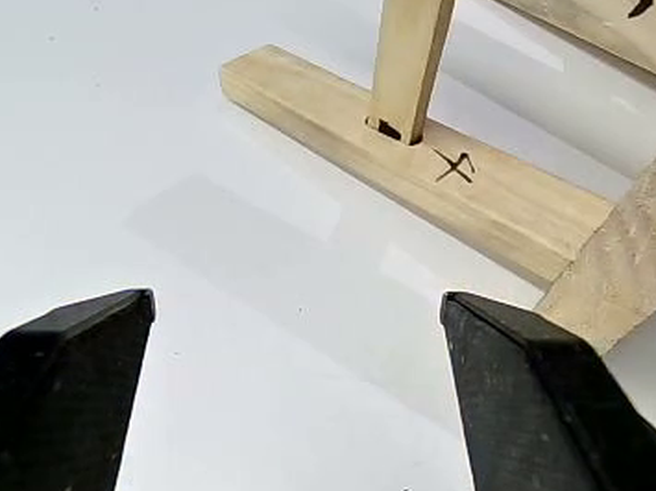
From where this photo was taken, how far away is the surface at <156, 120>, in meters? 0.326
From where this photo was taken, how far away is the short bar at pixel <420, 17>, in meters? 0.235
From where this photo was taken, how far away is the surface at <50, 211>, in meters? 0.286
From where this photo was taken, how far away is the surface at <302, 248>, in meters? 0.266
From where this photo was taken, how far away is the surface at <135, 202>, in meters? 0.288
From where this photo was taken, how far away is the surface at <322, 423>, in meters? 0.214
